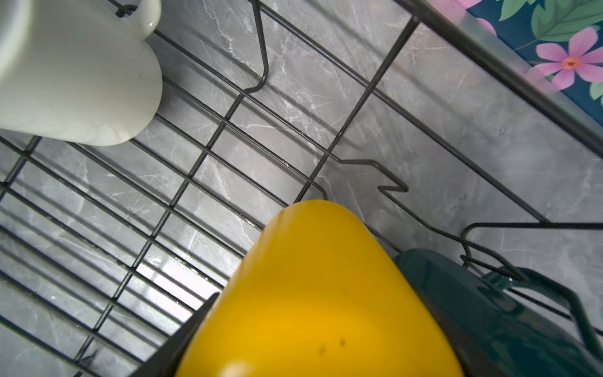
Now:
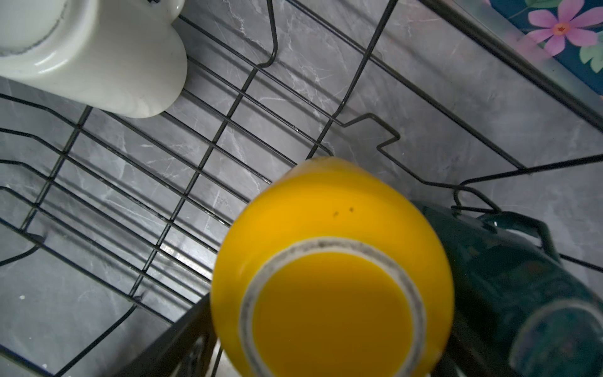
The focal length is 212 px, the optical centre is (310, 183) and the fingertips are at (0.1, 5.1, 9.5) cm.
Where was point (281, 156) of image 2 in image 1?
[268, 194]
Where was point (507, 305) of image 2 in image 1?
out of view
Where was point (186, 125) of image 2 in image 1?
[157, 155]
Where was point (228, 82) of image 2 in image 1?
[210, 108]
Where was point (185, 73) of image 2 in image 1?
[159, 96]
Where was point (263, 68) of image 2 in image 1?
[250, 93]
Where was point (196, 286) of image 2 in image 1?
[160, 341]
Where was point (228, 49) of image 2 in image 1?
[211, 71]
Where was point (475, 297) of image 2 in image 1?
out of view
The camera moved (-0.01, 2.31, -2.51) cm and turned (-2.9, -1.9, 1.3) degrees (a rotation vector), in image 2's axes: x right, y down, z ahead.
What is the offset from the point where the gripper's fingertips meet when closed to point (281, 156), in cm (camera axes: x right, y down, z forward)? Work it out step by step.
Same point in image 1: (268, 194)
Lens distortion: small, but non-square pixels can throw off triangulation
Depth ≈ 19.8 cm
Right of the camera ≈ -2.8 cm
Down from the camera ≈ -2.4 cm
Offset = (right, down, depth) - fingertips = (-2.8, -2.4, 19.8) - (0.1, 5.1, 9.5) = (-2.9, -7.5, 10.3) cm
Between the fingers? no
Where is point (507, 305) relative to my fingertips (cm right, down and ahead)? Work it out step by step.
Same point in image 1: out of view, so can't triangulate
Depth ≈ 8.4 cm
Right of the camera ≈ 7.8 cm
Down from the camera ≈ 4.6 cm
Offset = (right, down, depth) - fingertips = (7.8, 4.6, 8.4) - (0.1, 5.1, 9.5) = (7.7, -0.5, -1.1) cm
Between the fingers? no
